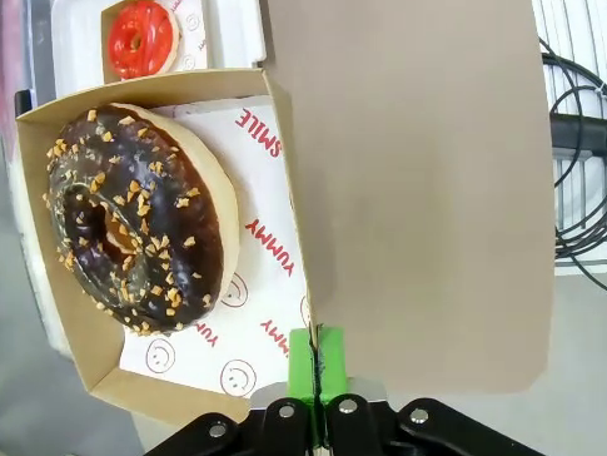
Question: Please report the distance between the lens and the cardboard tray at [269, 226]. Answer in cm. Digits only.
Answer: 17.6

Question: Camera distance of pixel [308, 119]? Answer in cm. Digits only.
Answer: 43.2

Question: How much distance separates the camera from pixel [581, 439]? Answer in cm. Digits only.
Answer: 115.4

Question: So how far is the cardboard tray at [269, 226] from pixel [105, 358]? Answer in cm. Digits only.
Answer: 12.5

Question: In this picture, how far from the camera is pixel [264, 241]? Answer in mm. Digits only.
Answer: 178

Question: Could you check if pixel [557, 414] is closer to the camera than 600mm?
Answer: no

